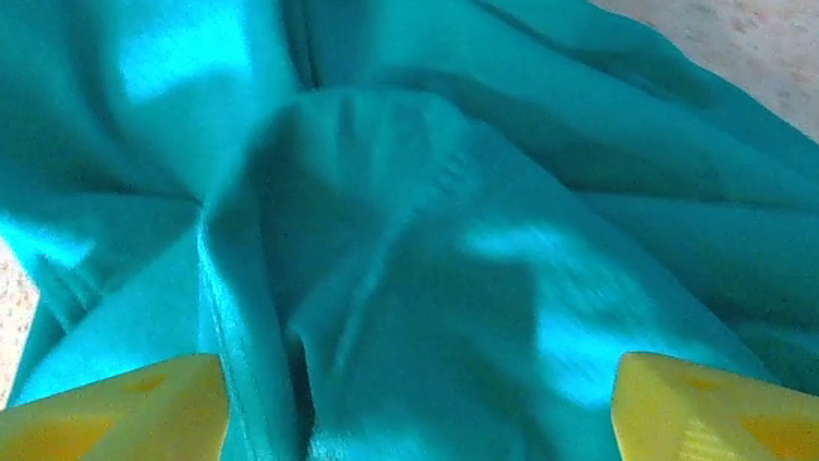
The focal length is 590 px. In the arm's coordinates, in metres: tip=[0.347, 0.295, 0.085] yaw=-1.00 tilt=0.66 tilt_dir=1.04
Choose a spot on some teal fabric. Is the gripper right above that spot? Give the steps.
Teal fabric: at (306, 162)
Spot straight below the gripper: (446, 362)
Gap right in the picture ~ -0.029 m
Gap up in the picture ~ 0.039 m
Picture right, in the arm's axes = (cos(yaw), sin(yaw)) = (cos(-1.00), sin(-1.00)) = (0.540, -0.841)
Picture up, in the arm's axes = (-sin(yaw), cos(yaw)) = (0.841, 0.540)
Move = gap right * picture right + gap up * picture up = -0.029 * (0.540, -0.841) + 0.039 * (0.841, 0.540) = (0.017, 0.045) m
Goal = tip + move = (0.347, 0.295) + (0.017, 0.045) = (0.364, 0.340) m
Length of the move = sqrt(0.017**2 + 0.045**2) = 0.048 m
Lined up (within 0.02 m)? 0.048 >= 0.02, so no
